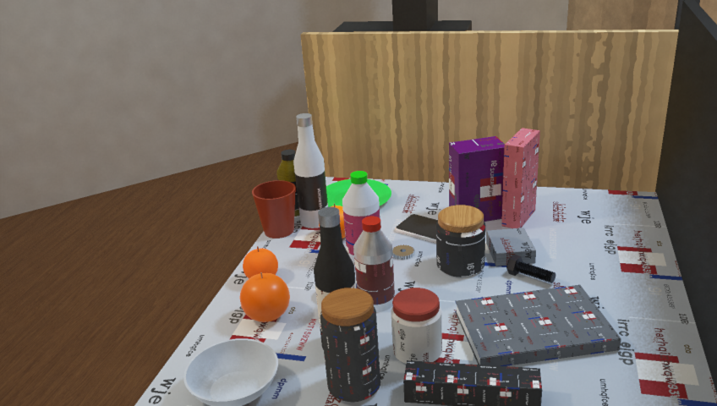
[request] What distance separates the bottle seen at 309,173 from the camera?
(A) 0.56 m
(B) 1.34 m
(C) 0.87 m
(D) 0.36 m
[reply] B
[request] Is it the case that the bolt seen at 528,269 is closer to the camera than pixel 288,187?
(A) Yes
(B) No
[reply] A
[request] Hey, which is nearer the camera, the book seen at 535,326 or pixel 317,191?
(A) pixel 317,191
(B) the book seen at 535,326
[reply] B
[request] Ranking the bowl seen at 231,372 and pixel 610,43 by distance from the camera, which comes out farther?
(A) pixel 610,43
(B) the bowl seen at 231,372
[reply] A
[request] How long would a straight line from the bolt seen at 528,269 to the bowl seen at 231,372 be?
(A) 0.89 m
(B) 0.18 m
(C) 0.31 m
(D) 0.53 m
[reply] D
